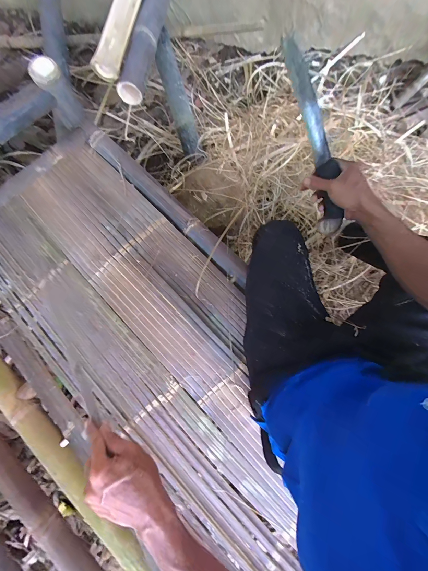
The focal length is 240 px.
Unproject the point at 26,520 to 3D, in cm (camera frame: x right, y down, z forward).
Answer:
(-35.1, 44.0, 45.6)

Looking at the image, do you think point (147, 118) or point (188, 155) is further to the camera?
point (147, 118)

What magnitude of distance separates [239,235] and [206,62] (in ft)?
2.842

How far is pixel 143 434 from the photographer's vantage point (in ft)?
1.856

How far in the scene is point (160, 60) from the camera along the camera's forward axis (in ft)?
3.076

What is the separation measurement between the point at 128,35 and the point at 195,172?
0.478 metres

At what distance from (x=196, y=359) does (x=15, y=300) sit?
519 millimetres

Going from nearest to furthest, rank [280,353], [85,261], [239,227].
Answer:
[280,353] < [85,261] < [239,227]

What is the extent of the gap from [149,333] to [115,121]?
99.2 cm

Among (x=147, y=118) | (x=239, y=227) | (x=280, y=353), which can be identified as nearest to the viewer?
(x=280, y=353)

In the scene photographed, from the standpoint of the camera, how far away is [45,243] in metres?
0.685

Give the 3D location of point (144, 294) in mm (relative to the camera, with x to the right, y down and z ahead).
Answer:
(-183, 23, 639)

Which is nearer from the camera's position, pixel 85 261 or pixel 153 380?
pixel 153 380

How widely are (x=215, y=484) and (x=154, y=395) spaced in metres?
0.242

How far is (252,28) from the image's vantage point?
39.85 inches

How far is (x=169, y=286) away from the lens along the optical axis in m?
0.644

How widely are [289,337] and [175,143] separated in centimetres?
98.1

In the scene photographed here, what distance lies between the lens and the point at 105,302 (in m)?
0.645

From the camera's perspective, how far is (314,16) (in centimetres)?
100.9

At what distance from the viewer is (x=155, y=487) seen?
32.0cm

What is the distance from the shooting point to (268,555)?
0.527 m

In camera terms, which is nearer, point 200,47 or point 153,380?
point 153,380

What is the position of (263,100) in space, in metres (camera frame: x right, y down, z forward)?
(0.224, -0.837, 1.098)
